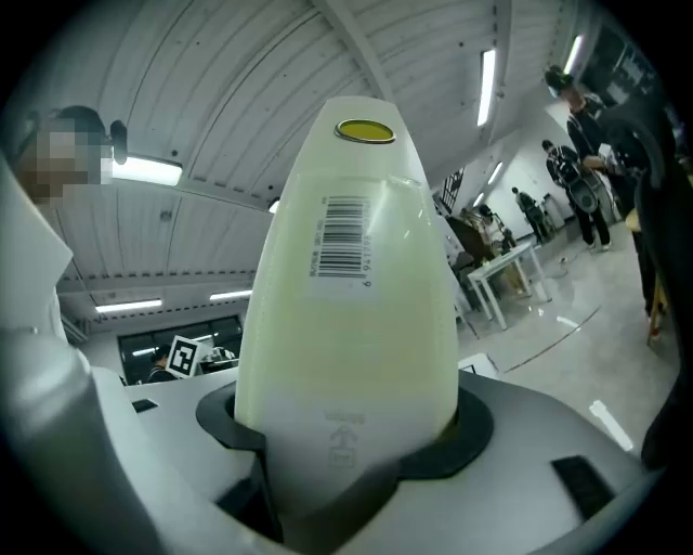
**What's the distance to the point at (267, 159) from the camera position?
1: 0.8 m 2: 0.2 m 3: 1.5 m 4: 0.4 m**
3

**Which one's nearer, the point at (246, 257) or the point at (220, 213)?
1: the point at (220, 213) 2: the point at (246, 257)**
1

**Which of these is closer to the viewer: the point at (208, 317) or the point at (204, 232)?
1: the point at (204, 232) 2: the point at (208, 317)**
1

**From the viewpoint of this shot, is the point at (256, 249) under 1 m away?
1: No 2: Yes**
1

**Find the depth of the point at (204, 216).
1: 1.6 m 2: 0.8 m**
1

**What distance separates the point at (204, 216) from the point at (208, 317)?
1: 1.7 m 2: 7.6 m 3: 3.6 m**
3

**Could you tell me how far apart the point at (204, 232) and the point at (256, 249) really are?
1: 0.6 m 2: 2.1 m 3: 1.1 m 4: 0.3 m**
3

